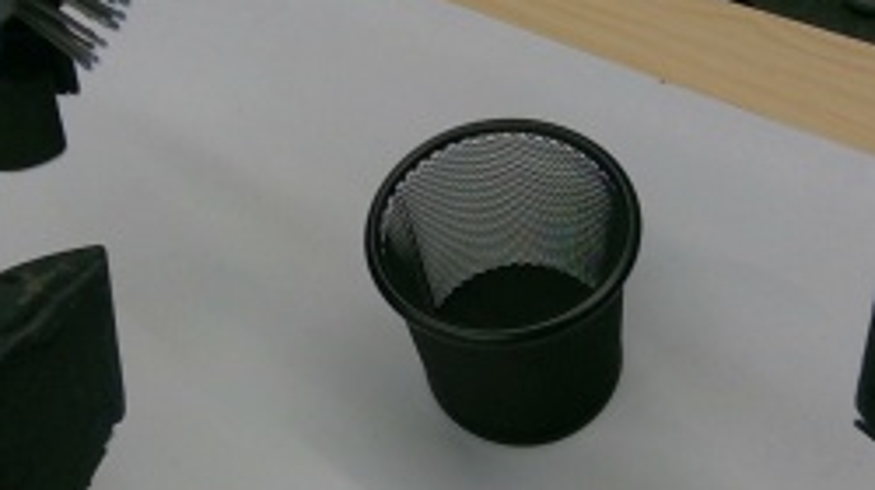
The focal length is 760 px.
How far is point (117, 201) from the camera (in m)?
0.422
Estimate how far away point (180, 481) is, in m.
0.319
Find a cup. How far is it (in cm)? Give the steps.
Position in the image: (505, 215)
Endpoints: (451, 130), (594, 415)
Apparent size = √((594 - 451)² + (415 - 130)²) = 319 px
True size ≈ 12.3 cm
Depth = focal length · true size / apparent size = 760 · 12.3 / 319 = 29.3 cm
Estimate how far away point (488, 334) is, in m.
0.225
